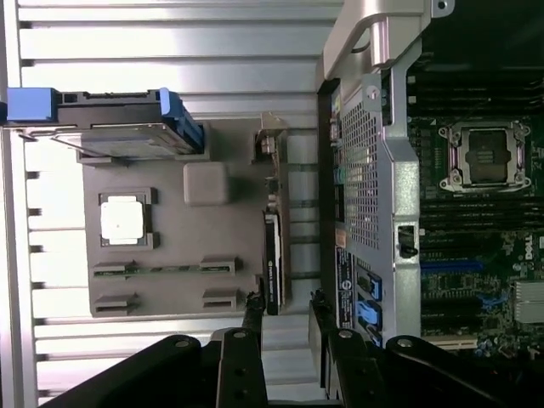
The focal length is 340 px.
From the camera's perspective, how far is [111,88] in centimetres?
36.0

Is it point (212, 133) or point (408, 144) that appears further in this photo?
point (212, 133)

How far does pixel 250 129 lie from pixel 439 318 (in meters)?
0.288

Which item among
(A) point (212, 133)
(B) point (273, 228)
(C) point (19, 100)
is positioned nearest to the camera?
(C) point (19, 100)

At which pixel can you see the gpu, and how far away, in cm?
[274,259], 28.8 cm

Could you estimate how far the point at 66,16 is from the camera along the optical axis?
35.7 centimetres

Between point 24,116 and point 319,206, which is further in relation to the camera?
point 319,206

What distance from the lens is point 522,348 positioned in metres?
0.364

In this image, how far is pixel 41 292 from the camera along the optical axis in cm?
36.2

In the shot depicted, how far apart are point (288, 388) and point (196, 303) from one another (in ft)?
0.460

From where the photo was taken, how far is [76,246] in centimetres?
36.0

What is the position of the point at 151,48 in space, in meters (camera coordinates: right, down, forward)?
(-0.130, -0.172, 0.360)

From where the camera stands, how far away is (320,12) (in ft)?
1.191

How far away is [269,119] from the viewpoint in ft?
0.786

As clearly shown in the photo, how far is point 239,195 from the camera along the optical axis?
36.0 centimetres

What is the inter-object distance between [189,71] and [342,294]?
0.291m

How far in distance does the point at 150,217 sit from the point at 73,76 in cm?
17.5

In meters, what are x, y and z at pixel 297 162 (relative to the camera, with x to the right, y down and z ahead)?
(0.029, -0.049, 0.367)

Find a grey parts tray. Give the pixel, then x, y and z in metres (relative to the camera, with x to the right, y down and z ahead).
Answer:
(170, 288), at (-0.108, 0.086, 0.357)
